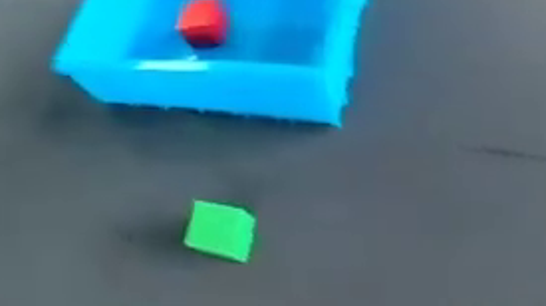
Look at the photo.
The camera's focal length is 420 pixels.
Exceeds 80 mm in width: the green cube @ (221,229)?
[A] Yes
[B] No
B
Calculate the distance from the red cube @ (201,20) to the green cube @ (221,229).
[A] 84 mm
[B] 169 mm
B
